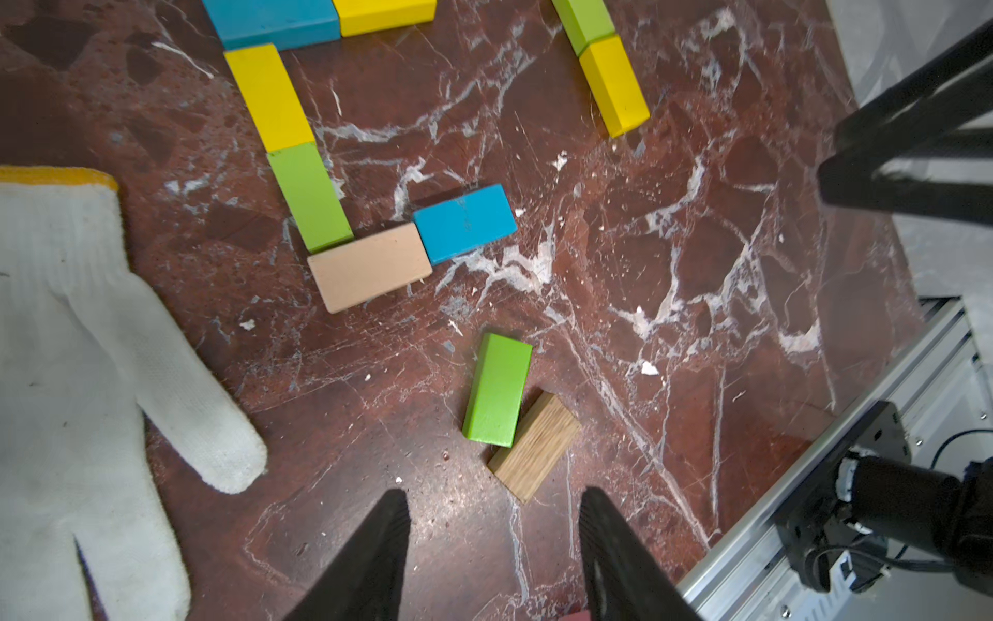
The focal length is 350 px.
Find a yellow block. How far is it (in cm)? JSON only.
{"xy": [267, 91], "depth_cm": 17.9}
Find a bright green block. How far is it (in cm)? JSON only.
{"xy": [584, 22], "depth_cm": 25.0}
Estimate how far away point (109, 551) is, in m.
0.15
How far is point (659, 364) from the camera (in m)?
0.27
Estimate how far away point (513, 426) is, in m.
0.21
